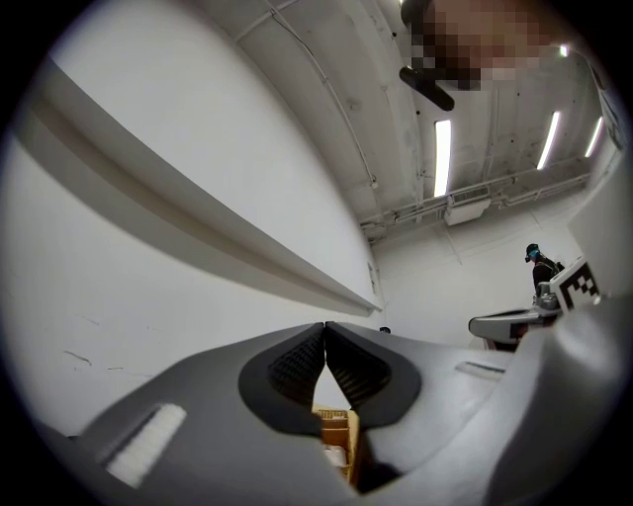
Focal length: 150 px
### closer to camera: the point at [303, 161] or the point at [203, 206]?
the point at [203, 206]

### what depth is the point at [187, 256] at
381 mm

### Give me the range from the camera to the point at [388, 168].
2026 mm

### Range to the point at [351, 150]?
1630 mm

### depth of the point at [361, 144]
1733 mm

